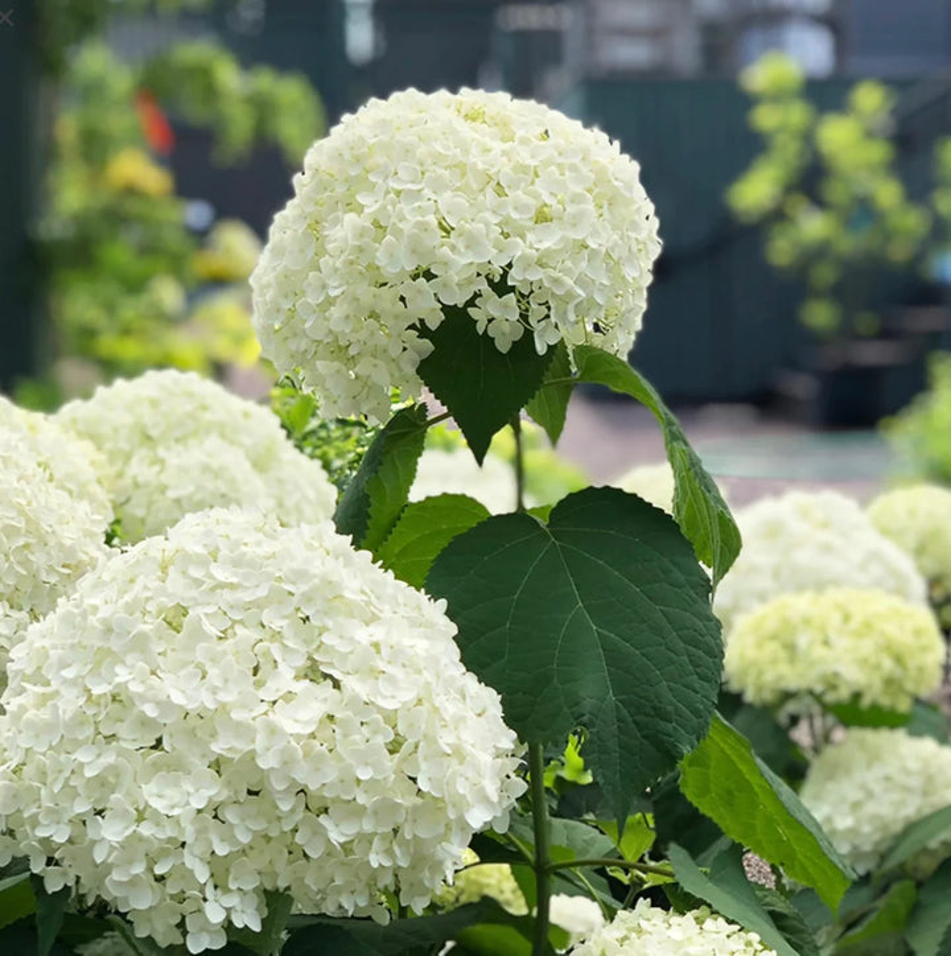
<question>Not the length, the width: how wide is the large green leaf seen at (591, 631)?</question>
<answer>~0.145 m</answer>
